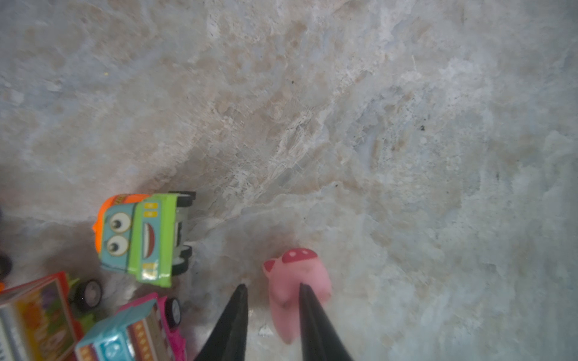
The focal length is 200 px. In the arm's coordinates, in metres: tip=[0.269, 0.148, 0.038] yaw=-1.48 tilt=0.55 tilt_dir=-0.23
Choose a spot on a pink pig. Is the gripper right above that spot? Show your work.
Pink pig: pixel (298, 267)
Where the gripper would land: (262, 272)
Gap right in the image ≈ 0.013 m
Gap up in the image ≈ 0.012 m
Image right, in the arm's axes = (cos(yaw), sin(yaw)) = (cos(-1.48), sin(-1.48)) = (0.091, -0.996)
Image up, in the arm's axes = (-sin(yaw), cos(yaw)) = (0.996, 0.091)
Move = gap right × image right + gap up × image up = 0.013 × (0.091, -0.996) + 0.012 × (0.996, 0.091) = (0.013, -0.012) m
Goal = tip + move = (0.269, 0.148) + (0.013, -0.012) = (0.282, 0.136) m
Distance to move = √(0.013² + (-0.012)²) = 0.018 m
Lined up (within 0.02 m)? 0.018 < 0.02, so yes
